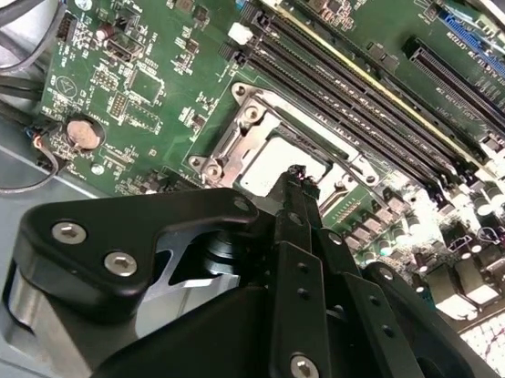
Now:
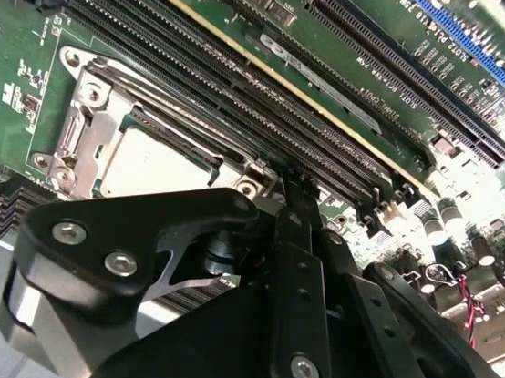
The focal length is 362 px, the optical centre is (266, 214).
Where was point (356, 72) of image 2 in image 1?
[435, 97]
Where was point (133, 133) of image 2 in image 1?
[276, 140]
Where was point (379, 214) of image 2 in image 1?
[446, 193]
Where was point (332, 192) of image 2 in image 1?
[410, 178]
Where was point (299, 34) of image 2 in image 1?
[399, 73]
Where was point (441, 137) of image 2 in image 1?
[490, 139]
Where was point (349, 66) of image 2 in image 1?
[430, 93]
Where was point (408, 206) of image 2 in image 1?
[468, 186]
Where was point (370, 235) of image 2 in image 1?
[440, 208]
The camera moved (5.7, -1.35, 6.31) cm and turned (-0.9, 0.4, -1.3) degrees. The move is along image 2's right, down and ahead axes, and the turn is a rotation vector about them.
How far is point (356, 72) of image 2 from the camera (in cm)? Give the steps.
Same point in image 1: (435, 97)
Lens distortion: small
With the camera's turn undone = (435, 97) rotated by (0.9, -0.4, 1.3) degrees = (435, 95)
Disparity in x = 435 - 356 = 79 px
Pixels from centre = 435 - 266 = 169 px
Depth = (focal length * move right - pixels from centre * move ahead) / disparity = (362 * 5.7 - 169 * 6.31) / 79 = (2063.4 - 1066.39) / 79 = 997.01 / 79 = 12.6 cm
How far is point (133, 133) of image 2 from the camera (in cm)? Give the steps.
Same point in image 1: (276, 140)
Lens distortion: small
With the camera's turn undone = (276, 140) rotated by (0.9, -0.4, 1.3) degrees = (275, 134)
Disparity in x = 275 - 133 = 142 px
Pixels from centre = 275 - 266 = 9 px
Depth = (focal length * move right - pixels from centre * move ahead) / disparity = (362 * 5.7 - 9 * 6.31) / 142 = (2063.4 - 56.79) / 142 = 2006.61 / 142 = 14.1 cm
